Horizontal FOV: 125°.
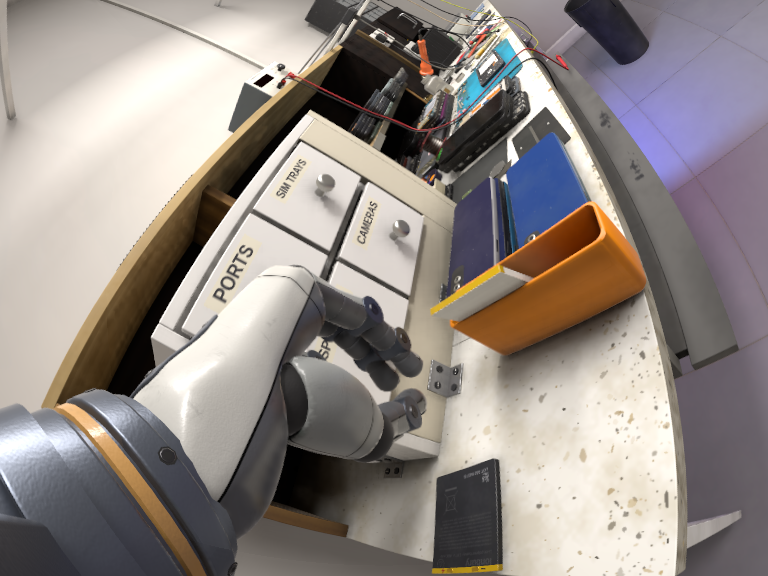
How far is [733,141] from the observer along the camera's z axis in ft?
2.227

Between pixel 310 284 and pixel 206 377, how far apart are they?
6.6 centimetres

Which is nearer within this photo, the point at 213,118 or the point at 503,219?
the point at 503,219

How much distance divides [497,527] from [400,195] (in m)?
0.345

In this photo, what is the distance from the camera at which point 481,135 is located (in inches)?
18.25

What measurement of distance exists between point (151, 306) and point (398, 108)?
811 mm

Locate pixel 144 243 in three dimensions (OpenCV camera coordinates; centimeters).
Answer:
(-30.1, -5.6, 37.2)

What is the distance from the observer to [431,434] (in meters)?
0.278

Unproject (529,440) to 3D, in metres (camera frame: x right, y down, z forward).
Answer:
(0.096, 0.101, 0.205)

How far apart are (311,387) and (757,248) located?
1.118 m

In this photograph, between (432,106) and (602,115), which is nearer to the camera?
(602,115)

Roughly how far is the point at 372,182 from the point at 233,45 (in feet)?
3.571

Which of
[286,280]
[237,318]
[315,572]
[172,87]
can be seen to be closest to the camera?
[237,318]

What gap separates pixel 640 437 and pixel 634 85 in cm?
185.9

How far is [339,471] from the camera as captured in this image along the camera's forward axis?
0.406m

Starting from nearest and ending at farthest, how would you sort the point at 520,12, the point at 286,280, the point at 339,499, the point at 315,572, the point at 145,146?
the point at 286,280
the point at 339,499
the point at 315,572
the point at 145,146
the point at 520,12

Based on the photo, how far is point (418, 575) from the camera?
1.801 feet

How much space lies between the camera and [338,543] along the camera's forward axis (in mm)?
515

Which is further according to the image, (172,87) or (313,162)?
(172,87)

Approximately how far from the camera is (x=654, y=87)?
42.72 inches

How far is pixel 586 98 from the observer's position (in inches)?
19.28

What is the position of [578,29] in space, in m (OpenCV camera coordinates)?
(1.410, -1.874, 1.803)

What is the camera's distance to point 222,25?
1.003m
